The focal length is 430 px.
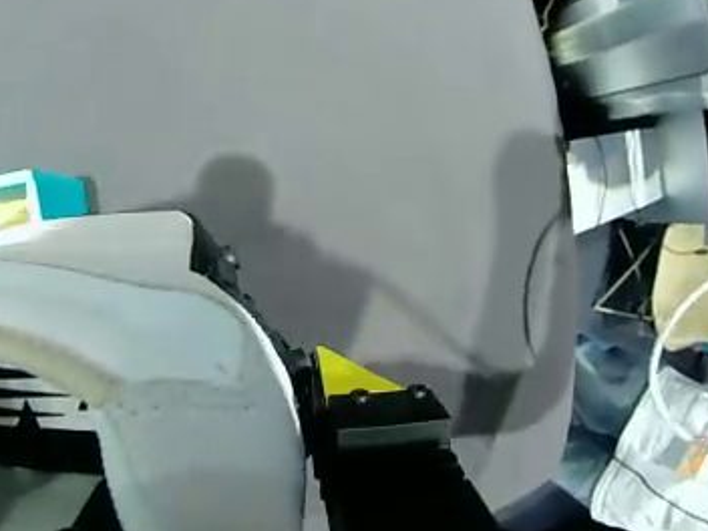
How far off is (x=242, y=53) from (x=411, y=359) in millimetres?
397

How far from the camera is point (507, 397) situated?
0.58 meters

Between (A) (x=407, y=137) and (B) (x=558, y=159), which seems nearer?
(A) (x=407, y=137)

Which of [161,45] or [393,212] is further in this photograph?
[393,212]

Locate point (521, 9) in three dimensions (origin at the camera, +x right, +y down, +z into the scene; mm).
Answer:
(259, -356, 504)

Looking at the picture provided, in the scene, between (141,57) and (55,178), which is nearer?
(55,178)

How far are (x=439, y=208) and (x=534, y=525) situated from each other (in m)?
2.13

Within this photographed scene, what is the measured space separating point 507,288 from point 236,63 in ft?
1.43

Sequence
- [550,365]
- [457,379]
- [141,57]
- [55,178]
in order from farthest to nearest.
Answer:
[550,365]
[457,379]
[141,57]
[55,178]

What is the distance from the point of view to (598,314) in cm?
182.0

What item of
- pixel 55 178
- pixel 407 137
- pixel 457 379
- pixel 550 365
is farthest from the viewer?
pixel 550 365

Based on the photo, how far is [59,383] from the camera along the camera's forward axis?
0.196 ft

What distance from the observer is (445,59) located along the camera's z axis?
0.47 m

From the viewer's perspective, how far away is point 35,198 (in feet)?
0.74

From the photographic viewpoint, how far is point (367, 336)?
1.585 feet

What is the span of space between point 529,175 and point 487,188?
7.9 centimetres

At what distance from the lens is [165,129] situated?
372 millimetres

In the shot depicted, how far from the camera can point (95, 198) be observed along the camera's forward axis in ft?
1.17

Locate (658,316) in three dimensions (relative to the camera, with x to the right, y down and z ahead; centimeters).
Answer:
(125.1, 26.5, 141.4)

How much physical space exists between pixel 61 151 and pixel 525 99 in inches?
22.53

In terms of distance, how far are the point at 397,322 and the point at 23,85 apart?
49.0cm

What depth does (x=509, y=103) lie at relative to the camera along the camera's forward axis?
1.676 ft

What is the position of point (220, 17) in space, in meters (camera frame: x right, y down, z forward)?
(-0.135, -0.255, 0.370)
